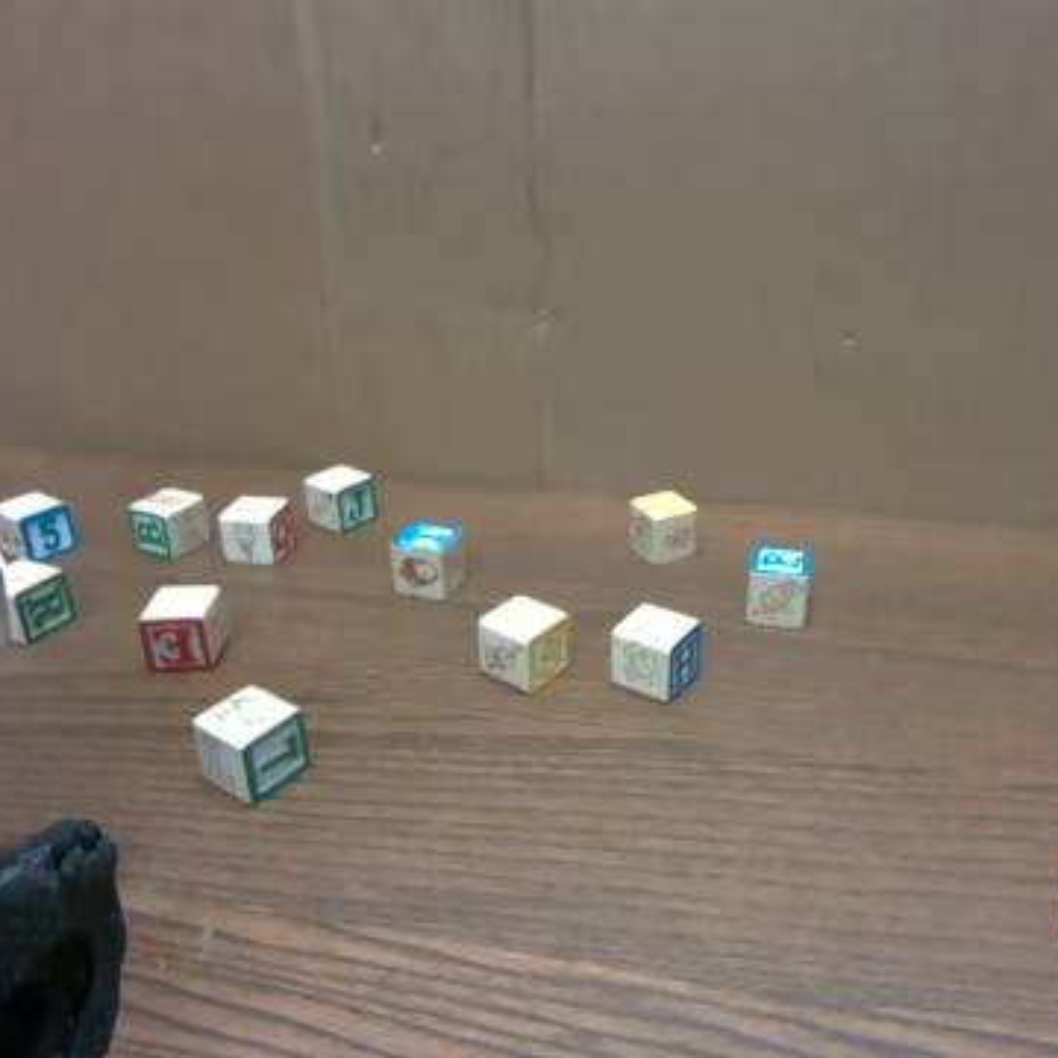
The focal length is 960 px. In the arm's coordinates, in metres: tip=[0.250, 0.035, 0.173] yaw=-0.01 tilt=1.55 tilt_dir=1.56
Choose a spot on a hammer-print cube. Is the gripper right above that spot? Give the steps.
Hammer-print cube: pixel (186, 627)
Spot straight below the gripper: below the picture
Gap right in the picture ≈ -0.202 m
Gap up in the picture ≈ 0.308 m
Picture right, in the arm's axes = (cos(yaw), sin(yaw)) = (cos(-0.01), sin(-0.01)) = (1.000, -0.010)
Picture up, in the arm's axes = (-sin(yaw), cos(yaw)) = (0.010, 1.000)
Move = gap right × picture right + gap up × picture up = -0.202 × (1.000, -0.010) + 0.308 × (0.010, 1.000) = (-0.199, 0.310) m
New position = tip + move = (0.250, 0.035) + (-0.199, 0.310) = (0.051, 0.345) m
Length of the move = √((-0.199)² + 0.310²) = 0.368 m
Lined up (within 0.02 m)? 0.368 ≥ 0.02, so no
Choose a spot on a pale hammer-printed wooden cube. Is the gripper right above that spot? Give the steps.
Pale hammer-printed wooden cube: pixel (251, 730)
Spot straight below the gripper: below the picture
Gap right in the picture ≈ -0.141 m
Gap up in the picture ≈ 0.223 m
Picture right, in the arm's axes = (cos(yaw), sin(yaw)) = (cos(-0.01), sin(-0.01)) = (1.000, -0.010)
Picture up, in the arm's axes = (-sin(yaw), cos(yaw)) = (0.010, 1.000)
Move = gap right × picture right + gap up × picture up = -0.141 × (1.000, -0.010) + 0.223 × (0.010, 1.000) = (-0.139, 0.224) m
New position = tip + move = (0.250, 0.035) + (-0.139, 0.224) = (0.111, 0.259) m
Length of the move = √((-0.139)² + 0.224²) = 0.264 m
Lined up (within 0.02 m)? 0.264 ≥ 0.02, so no
